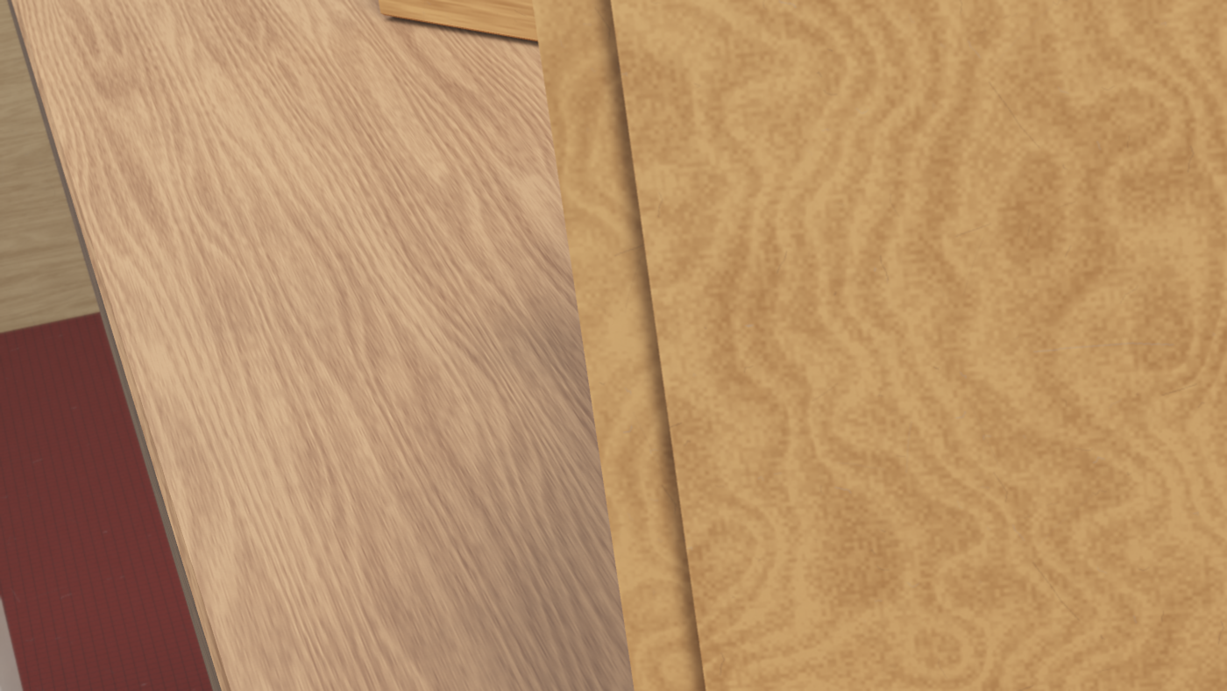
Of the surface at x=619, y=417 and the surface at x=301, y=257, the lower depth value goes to the surface at x=619, y=417.
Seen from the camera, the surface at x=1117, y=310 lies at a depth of 53.8 cm.
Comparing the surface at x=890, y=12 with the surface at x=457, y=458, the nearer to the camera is the surface at x=890, y=12.
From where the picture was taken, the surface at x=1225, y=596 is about 55.8 cm away.
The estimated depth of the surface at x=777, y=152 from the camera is 53.4 cm.
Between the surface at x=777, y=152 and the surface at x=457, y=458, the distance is 29.9 cm.
